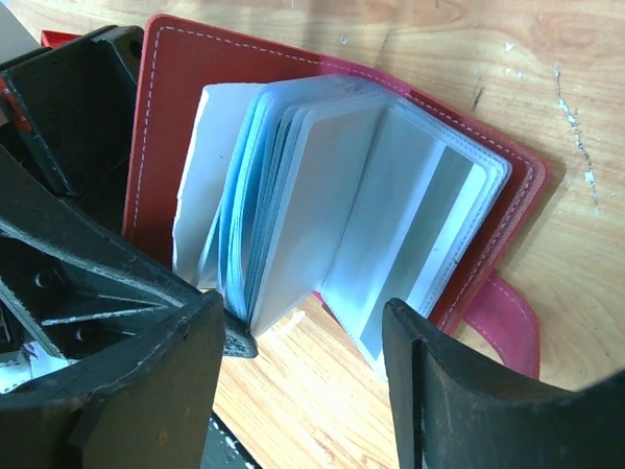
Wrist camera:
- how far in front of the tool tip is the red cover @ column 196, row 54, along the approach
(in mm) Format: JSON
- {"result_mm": 52}
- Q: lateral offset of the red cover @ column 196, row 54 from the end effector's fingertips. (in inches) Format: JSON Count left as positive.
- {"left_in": 1.3}
